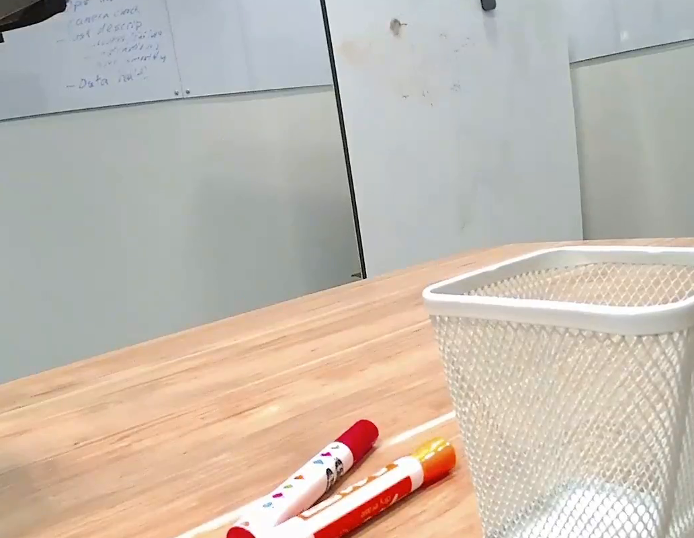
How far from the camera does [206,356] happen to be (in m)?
0.676

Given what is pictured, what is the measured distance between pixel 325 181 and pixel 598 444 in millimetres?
2299

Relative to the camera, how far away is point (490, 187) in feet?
8.752

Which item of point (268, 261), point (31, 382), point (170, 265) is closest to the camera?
point (31, 382)

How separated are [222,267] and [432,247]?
2.637ft

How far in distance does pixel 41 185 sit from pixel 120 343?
0.530 meters

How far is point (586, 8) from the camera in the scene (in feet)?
9.733

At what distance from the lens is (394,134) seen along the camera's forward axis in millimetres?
2386

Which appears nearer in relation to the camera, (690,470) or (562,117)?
(690,470)

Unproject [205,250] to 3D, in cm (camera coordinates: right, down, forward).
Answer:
(-46.5, -7.7, 218.7)

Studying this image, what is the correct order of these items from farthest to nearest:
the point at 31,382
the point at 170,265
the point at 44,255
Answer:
the point at 170,265
the point at 44,255
the point at 31,382

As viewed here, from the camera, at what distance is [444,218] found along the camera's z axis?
99.96 inches

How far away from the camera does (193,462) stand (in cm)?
39.6

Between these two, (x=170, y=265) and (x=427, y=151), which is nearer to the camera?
(x=170, y=265)

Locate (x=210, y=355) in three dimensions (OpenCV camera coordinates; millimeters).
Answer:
(-141, 85, 673)

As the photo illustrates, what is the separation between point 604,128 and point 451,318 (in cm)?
302.4

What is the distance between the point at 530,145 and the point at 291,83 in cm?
103.8

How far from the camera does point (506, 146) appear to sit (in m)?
2.716

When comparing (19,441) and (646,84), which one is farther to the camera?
(646,84)

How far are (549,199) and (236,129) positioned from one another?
138.9 cm

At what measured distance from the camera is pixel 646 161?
9.389 ft

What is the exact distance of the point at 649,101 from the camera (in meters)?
2.816

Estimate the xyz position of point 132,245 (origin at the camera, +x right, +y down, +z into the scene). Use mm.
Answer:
(-669, -92, 2036)
